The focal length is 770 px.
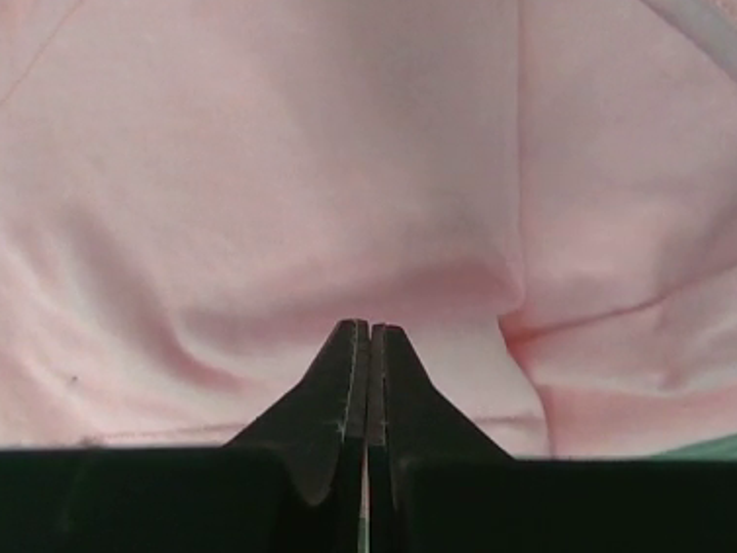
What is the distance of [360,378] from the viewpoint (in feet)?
0.374

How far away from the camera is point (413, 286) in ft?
0.610

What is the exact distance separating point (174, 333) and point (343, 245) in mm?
61

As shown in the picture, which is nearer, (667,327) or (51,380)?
(667,327)

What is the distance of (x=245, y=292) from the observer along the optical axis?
202mm

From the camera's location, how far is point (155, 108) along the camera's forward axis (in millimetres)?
184

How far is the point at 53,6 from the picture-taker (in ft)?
0.587

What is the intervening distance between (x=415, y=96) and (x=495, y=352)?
0.065 meters

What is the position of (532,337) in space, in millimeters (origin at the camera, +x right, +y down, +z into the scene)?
(39, 14, 182)

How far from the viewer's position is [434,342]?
19.0 centimetres

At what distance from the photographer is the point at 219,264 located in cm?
20.0

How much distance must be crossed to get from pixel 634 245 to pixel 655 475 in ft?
0.454

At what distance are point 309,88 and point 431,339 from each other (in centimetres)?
6.7

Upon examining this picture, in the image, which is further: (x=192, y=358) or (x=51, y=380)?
(x=51, y=380)

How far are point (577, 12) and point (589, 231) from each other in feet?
0.153

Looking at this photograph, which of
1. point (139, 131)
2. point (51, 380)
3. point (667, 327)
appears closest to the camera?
point (667, 327)

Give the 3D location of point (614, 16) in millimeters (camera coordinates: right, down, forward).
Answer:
(47, -50, 145)

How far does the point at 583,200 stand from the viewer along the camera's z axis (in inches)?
6.44

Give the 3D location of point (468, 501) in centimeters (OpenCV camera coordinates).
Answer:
(0.4, 1.0, 3.4)

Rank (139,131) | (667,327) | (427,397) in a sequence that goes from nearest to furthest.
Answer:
(427,397)
(667,327)
(139,131)

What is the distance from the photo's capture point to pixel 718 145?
15.0 centimetres

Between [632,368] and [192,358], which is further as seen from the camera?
[192,358]

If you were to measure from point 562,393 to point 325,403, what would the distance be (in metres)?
0.101
